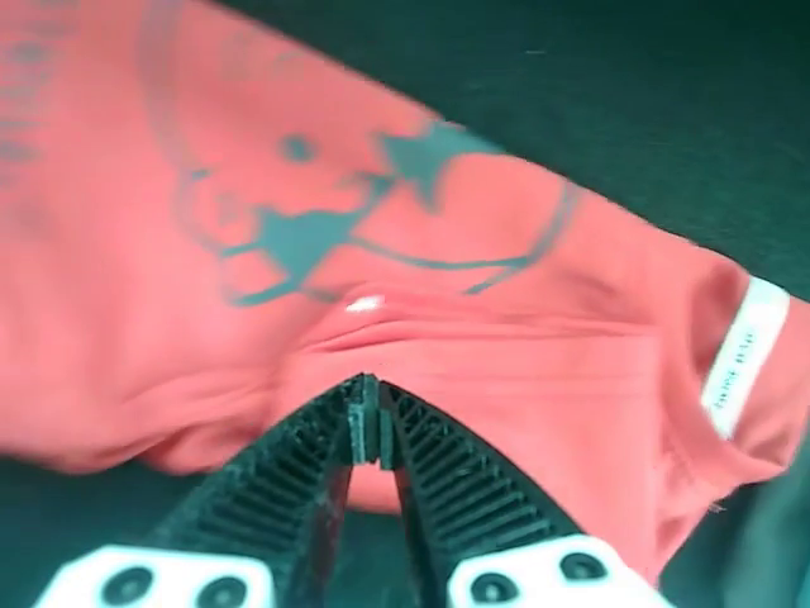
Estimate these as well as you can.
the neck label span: 5 cm
